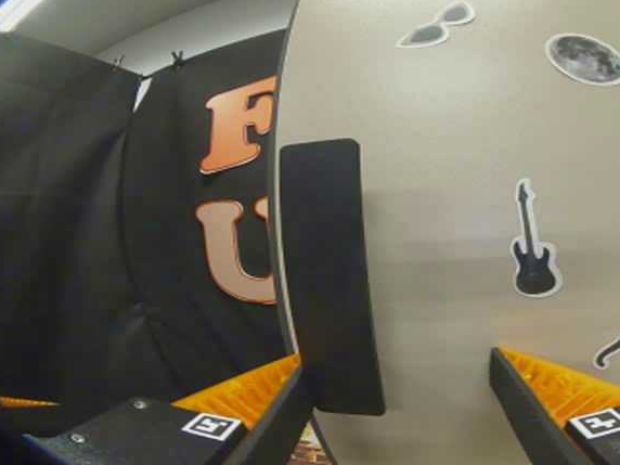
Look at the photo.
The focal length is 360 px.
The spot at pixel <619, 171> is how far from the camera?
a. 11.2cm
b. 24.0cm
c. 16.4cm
a
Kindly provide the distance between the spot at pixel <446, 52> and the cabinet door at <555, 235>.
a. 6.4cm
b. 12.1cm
b
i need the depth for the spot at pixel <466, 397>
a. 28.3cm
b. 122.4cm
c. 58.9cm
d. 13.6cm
d
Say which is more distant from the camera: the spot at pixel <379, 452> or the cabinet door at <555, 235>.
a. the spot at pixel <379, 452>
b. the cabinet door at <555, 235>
a
